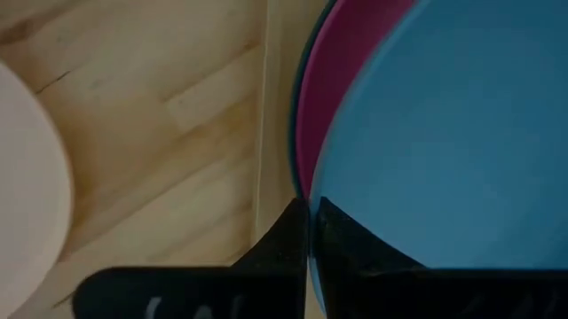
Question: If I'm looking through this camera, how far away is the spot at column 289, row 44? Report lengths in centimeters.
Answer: 18.0

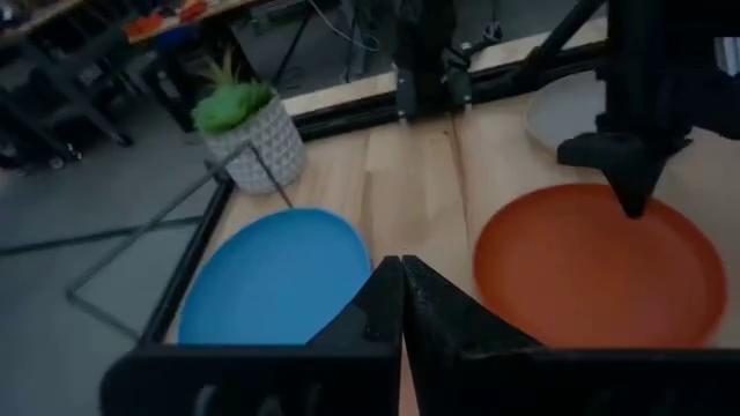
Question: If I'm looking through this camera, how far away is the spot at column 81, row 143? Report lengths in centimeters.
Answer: 326.2

